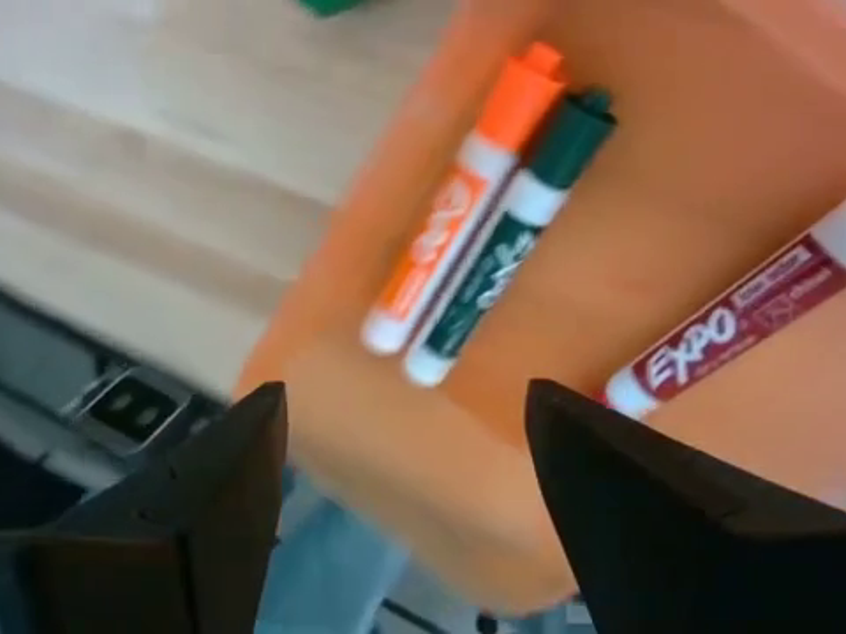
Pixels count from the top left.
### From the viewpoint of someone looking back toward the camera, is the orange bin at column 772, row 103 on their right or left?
left

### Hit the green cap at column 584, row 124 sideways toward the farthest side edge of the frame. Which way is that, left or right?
left

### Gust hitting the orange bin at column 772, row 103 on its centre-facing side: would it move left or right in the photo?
right

